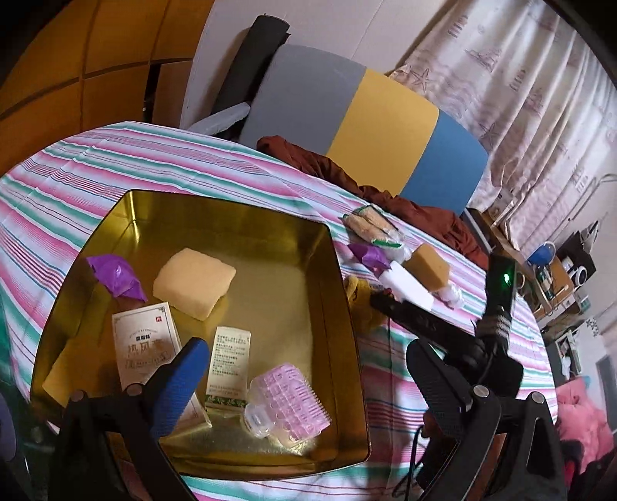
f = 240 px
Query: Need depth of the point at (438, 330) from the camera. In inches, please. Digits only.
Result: 6.0
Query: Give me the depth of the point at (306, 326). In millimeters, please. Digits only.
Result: 258
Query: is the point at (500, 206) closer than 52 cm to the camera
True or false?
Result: false
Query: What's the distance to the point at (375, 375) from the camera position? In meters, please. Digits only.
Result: 0.242
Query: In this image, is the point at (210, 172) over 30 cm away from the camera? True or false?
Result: true
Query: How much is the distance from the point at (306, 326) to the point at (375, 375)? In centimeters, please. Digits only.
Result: 9.8
